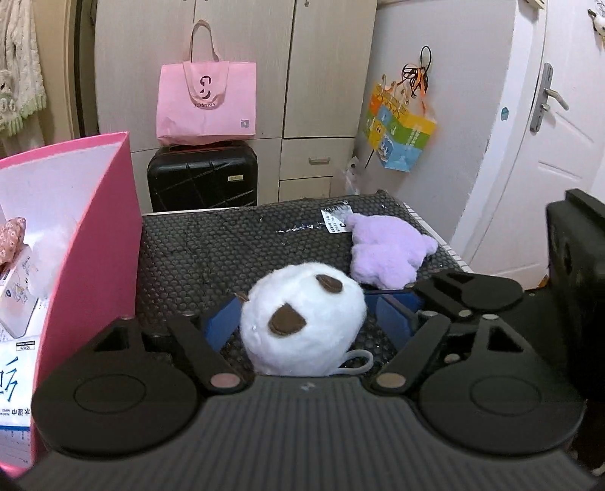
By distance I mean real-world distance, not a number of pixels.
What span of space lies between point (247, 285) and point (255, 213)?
0.366 ft

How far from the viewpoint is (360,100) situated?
1089 mm

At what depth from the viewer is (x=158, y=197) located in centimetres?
77.4

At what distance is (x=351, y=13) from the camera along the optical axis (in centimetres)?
83.6

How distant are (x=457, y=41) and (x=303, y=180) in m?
0.844

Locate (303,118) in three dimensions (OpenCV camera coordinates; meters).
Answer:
(-0.010, -0.453, 1.047)

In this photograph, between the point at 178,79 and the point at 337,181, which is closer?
the point at 178,79

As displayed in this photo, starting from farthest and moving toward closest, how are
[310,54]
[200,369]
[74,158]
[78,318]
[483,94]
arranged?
[310,54] → [483,94] → [74,158] → [78,318] → [200,369]

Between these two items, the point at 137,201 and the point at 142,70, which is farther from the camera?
the point at 142,70

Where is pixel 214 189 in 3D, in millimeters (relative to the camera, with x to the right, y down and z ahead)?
(-278, -137, 829)

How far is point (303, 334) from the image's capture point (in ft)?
0.470

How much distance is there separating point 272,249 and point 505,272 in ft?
3.687

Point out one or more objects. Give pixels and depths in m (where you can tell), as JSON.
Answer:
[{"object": "white round plush", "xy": [302, 321], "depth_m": 0.145}, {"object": "black suitcase", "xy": [202, 177], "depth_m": 0.794}, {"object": "black honeycomb mat", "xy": [212, 246], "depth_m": 0.278}, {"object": "paper tag", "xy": [333, 219], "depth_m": 0.329}, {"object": "pink tote", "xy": [206, 98], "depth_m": 0.758}, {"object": "door", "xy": [548, 150]}]

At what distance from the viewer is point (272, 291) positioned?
0.157 meters

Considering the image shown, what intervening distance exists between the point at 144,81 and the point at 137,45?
0.136 meters

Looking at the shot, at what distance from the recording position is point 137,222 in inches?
9.99

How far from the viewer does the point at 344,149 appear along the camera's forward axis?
120.9 cm

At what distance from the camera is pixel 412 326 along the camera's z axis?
0.108 m
